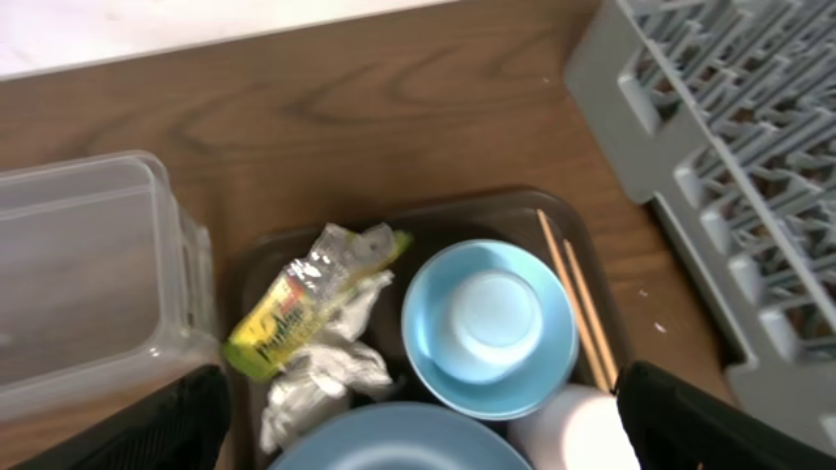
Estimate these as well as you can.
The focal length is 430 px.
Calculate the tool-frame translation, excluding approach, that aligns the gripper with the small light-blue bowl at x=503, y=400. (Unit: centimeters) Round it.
5 centimeters to the right; 14 centimeters down
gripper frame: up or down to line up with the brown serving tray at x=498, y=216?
down
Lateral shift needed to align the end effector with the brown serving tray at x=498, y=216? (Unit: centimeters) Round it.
7 centimeters to the right
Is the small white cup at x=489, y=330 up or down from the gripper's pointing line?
down
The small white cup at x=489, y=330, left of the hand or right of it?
right
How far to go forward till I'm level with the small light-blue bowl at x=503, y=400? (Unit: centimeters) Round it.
13 centimeters
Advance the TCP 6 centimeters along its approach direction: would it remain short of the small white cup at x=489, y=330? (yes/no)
yes
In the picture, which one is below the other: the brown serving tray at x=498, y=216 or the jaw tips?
the jaw tips
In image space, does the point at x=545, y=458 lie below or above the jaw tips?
below
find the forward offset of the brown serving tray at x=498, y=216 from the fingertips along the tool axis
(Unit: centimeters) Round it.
27 centimeters
